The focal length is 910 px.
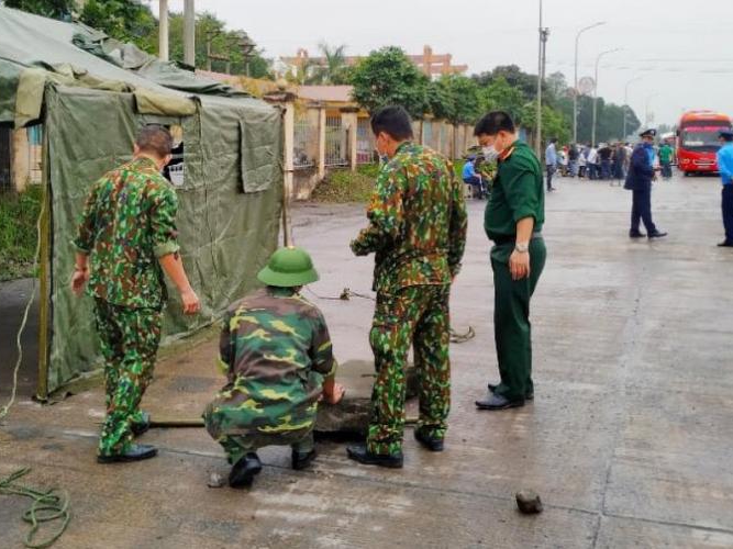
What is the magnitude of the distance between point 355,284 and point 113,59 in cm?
364

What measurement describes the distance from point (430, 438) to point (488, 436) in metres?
0.44

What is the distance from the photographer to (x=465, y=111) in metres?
35.1

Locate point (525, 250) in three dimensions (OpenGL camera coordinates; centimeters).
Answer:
(89, 13, -515)

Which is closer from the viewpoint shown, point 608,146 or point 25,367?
point 25,367

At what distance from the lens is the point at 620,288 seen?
10108mm

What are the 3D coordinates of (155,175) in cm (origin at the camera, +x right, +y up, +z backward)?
(-108, 51, -468)

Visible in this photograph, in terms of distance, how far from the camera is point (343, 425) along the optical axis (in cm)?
488

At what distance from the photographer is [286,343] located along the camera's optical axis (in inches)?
164

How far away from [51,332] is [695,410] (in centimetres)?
397

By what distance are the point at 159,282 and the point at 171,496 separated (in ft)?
3.67

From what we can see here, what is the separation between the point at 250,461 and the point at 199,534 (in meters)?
0.55

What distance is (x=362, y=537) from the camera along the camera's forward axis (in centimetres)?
382

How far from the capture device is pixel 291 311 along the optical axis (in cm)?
422

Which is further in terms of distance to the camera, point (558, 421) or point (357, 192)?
point (357, 192)

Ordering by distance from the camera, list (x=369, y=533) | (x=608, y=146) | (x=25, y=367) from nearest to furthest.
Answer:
(x=369, y=533)
(x=25, y=367)
(x=608, y=146)

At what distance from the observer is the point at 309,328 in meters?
4.25

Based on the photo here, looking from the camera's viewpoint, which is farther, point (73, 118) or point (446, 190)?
point (73, 118)

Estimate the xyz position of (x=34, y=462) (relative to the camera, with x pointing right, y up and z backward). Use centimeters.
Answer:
(-169, -96, -464)

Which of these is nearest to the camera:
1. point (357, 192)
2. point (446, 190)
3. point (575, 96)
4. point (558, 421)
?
point (446, 190)

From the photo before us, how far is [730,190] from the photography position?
42.3ft

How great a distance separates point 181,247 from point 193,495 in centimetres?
303

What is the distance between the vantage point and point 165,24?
16.8 metres
